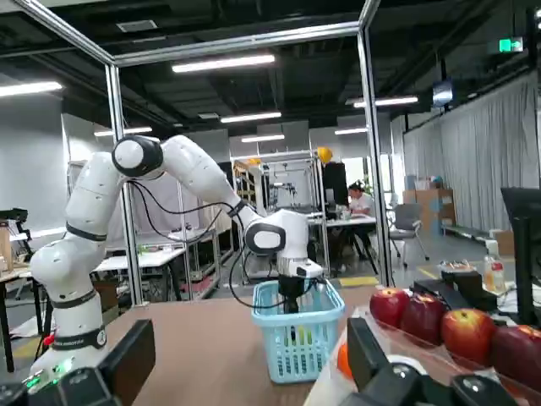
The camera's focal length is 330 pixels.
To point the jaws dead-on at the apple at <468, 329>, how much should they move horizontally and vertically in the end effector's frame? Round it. 0.29 metres right; 0.16 metres down
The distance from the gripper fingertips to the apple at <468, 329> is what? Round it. About 0.44 metres
